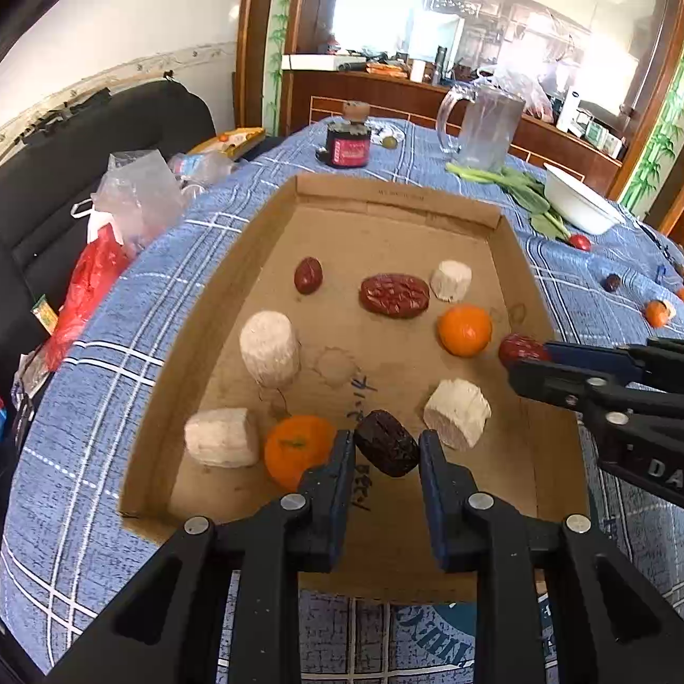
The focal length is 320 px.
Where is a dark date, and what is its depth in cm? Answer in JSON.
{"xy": [387, 443], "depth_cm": 11.2}
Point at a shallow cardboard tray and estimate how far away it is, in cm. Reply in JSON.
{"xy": [399, 195], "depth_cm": 27.4}
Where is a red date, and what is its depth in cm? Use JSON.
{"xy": [520, 350], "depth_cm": 15.2}
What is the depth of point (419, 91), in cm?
73.8
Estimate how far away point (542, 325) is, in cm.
19.5
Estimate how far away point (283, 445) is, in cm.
12.4
